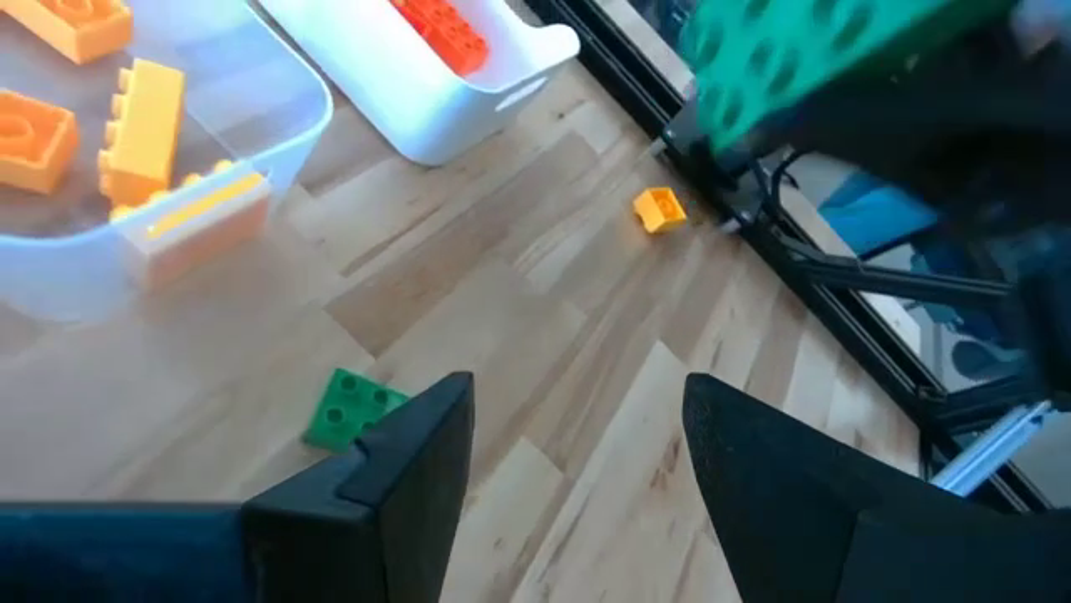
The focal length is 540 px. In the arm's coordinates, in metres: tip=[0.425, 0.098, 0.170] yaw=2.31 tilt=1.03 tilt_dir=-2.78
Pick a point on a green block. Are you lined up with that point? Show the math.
Green block: pixel (358, 401)
Spot straight below the gripper: (347, 539)
Gap right in the picture ≈ -0.011 m (measured in the arm's xy plane; from this camera angle, the point appears right of the landing spot)
Gap up in the picture ≈ 0.058 m
Picture right, in the arm's axes = (cos(yaw), sin(yaw)) = (cos(2.31), sin(2.31)) = (-0.674, 0.739)
Picture up, in the arm's axes = (-sin(yaw), cos(yaw)) = (-0.739, -0.674)
Move = gap right * picture right + gap up * picture up = -0.011 * (-0.674, 0.739) + 0.058 * (-0.739, -0.674) = (-0.035, -0.047) m
Target = tip + move = (0.425, 0.098) + (-0.035, -0.047) = (0.390, 0.051) m
Length of the move = sqrt((-0.035)^2 + (-0.047)^2) = 0.059 m
Lined up (within 0.02 m)? 0.059 >= 0.02, so no
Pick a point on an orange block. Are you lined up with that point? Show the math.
Orange block: pixel (39, 126)
Spot straight below the gripper: (347, 539)
Gap right in the picture ≈ -0.165 m
Gap up in the picture ≈ 0.144 m
Picture right, in the arm's axes = (cos(yaw), sin(yaw)) = (cos(2.31), sin(2.31)) = (-0.674, 0.739)
Picture up, in the arm's axes = (-sin(yaw), cos(yaw)) = (-0.739, -0.674)
Move = gap right * picture right + gap up * picture up = -0.165 * (-0.674, 0.739) + 0.144 * (-0.739, -0.674) = (0.005, -0.219) m
Target = tip + move = (0.425, 0.098) + (0.005, -0.219) = (0.430, -0.121) m
Length of the move = sqrt(0.005^2 + (-0.219)^2) = 0.219 m
Lined up (within 0.02 m)? 0.219 >= 0.02, so no
